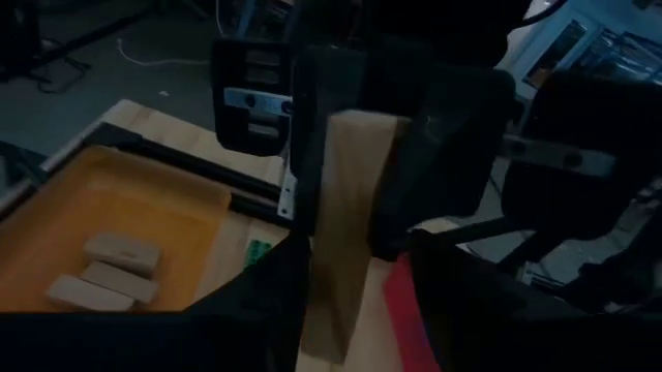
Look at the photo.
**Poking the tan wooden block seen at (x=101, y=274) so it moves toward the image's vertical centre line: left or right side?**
left

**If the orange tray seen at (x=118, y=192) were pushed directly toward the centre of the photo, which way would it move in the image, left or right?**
right

